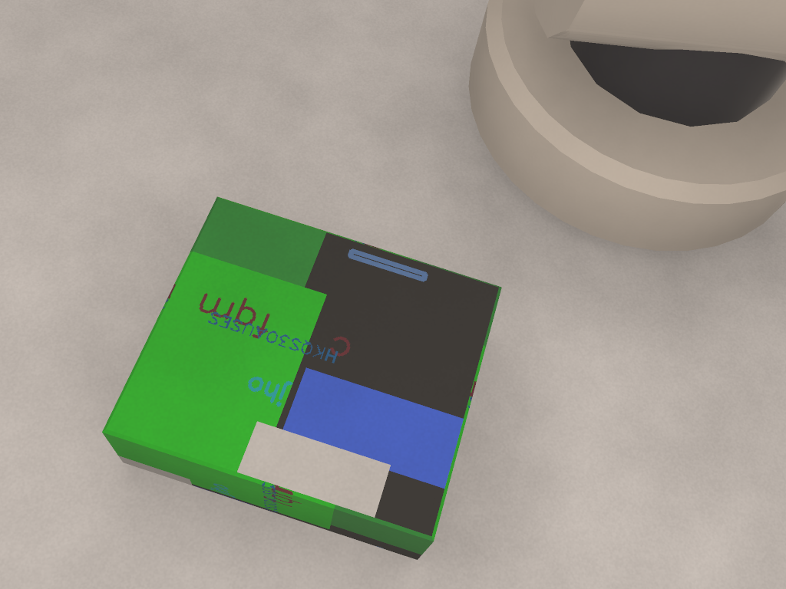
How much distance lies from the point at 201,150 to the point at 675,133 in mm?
144

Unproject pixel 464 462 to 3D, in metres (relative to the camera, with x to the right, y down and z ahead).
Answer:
(0.019, 0.046, 0.221)

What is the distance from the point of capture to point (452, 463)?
19.2 centimetres

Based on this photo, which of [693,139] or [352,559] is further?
[693,139]

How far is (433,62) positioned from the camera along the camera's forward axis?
0.933ft

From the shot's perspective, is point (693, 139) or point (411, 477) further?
point (693, 139)

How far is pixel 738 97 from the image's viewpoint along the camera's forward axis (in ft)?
0.753

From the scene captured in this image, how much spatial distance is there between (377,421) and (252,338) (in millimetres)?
37

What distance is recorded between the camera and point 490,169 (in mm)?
266

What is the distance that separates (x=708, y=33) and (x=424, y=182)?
0.097 meters

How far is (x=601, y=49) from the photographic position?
0.767 ft

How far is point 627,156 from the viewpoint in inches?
9.07

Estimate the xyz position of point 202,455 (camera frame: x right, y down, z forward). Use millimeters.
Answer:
(-44, 37, 186)

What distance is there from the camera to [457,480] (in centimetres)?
21.9

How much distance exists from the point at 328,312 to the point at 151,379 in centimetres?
4.5

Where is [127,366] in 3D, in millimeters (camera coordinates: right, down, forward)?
(-73, 20, 223)

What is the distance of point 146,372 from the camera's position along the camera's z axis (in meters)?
0.193

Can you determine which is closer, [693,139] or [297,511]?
[297,511]

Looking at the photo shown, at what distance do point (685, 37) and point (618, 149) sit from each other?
4.0 centimetres

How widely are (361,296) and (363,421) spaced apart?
0.033 m

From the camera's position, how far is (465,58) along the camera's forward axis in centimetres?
28.7
